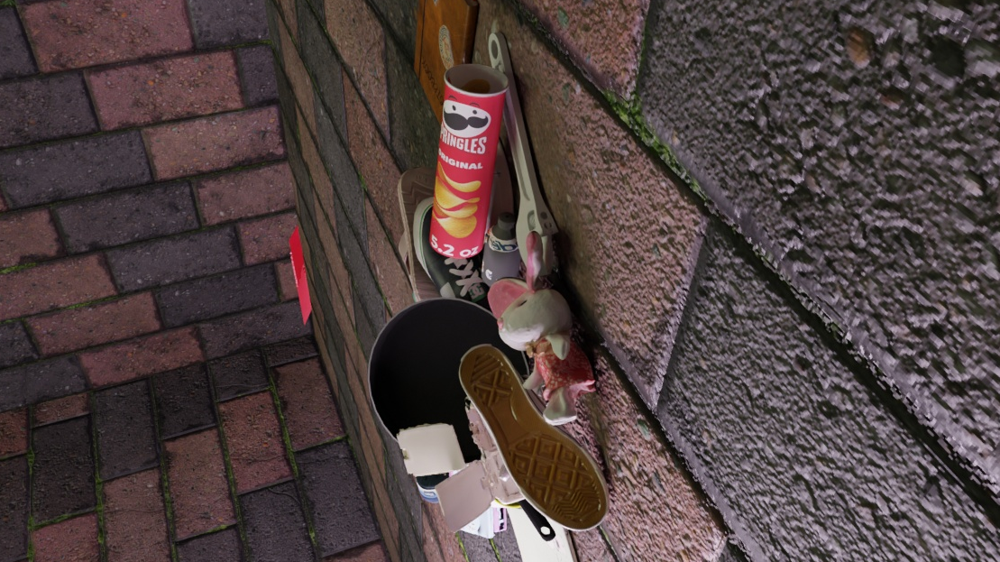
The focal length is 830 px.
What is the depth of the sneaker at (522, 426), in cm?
95.8
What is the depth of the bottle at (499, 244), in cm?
100.3
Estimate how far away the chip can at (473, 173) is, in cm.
94.9
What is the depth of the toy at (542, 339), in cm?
89.5
